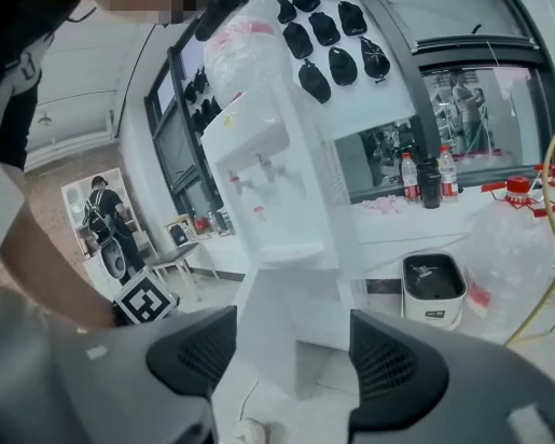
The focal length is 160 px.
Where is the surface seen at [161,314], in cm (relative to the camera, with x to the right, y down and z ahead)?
(-16.6, 12.6, 18.8)

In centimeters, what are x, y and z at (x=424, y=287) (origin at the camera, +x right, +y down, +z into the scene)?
(51.3, 22.8, 42.1)

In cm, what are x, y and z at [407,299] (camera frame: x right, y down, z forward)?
(39.4, 23.4, 37.8)

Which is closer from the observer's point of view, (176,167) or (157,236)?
(176,167)

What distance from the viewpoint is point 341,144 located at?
0.871m

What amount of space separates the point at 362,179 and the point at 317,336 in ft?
2.832

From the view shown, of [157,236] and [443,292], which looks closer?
[443,292]

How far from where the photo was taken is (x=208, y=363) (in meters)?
0.061

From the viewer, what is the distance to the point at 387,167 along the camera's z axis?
0.779 m

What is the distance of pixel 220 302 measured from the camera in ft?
3.700

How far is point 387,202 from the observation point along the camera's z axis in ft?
2.128

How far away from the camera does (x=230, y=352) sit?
7.9 centimetres

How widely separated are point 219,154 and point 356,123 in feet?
2.499

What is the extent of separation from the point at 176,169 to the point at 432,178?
91.60 inches

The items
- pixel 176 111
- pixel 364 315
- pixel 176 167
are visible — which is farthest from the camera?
pixel 176 167

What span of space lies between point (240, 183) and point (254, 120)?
0.517ft

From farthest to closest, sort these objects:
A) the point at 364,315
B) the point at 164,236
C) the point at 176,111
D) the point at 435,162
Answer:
the point at 164,236, the point at 176,111, the point at 435,162, the point at 364,315

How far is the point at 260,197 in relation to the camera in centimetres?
44.7

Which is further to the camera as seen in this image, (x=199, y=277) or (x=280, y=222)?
(x=199, y=277)

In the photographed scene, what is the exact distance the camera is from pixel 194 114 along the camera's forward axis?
1.336 m

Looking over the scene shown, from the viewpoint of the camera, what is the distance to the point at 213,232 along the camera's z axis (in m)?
1.736

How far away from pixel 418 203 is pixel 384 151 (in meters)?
0.369

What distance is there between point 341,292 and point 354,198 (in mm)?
607
